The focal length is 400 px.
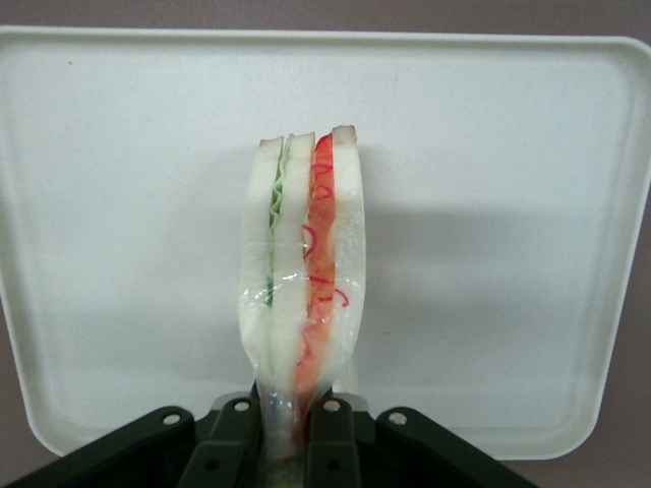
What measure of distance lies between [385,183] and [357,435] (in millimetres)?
154

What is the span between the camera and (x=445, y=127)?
22.4 centimetres

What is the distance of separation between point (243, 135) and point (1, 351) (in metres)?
0.213

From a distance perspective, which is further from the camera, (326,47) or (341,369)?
(326,47)

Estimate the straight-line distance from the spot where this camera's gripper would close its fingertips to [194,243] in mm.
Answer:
117

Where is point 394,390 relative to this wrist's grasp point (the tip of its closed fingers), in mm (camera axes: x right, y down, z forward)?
(57, 44, 104)

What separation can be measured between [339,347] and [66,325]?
208 mm

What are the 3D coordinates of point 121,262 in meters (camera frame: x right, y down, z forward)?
(-0.127, 0.008, 0.242)

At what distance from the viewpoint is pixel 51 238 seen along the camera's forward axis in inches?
9.34

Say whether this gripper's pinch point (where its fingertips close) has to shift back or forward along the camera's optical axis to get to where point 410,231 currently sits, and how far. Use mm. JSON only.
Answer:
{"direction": "forward", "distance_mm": 75}

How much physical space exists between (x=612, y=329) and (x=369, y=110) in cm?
20.9

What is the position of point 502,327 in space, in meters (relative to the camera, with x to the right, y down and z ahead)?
(0.114, 0.051, 0.256)

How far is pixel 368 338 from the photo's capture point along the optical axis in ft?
0.842

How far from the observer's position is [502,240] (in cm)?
24.1

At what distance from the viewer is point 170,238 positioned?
0.782 feet

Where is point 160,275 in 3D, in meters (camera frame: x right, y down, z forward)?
(-0.104, 0.016, 0.244)

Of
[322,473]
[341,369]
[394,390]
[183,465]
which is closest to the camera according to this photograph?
[322,473]

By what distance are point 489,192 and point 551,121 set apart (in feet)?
0.169

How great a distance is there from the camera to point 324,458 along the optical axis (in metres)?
0.088

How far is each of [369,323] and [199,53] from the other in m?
0.186

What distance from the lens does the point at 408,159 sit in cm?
22.8

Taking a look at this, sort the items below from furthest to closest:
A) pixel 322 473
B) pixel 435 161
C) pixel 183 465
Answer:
pixel 435 161 > pixel 183 465 > pixel 322 473

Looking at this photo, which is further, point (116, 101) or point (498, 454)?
point (498, 454)

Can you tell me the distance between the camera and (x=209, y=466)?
8.6 centimetres

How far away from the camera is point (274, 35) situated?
0.207 m

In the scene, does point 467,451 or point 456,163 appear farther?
point 456,163

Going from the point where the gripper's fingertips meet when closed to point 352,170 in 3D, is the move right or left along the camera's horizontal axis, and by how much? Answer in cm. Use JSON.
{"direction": "right", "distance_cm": 2.2}
